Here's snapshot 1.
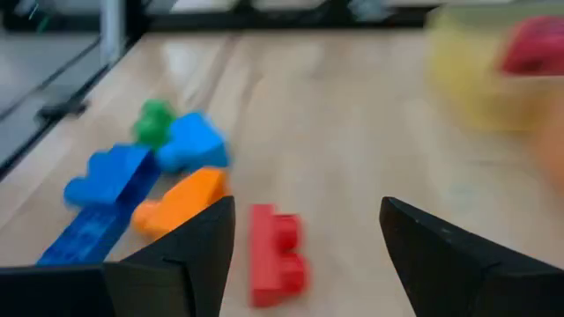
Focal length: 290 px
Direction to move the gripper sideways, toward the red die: right.
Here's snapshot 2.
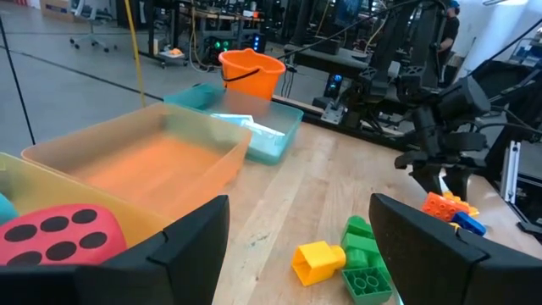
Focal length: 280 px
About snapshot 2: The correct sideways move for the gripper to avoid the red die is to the right.
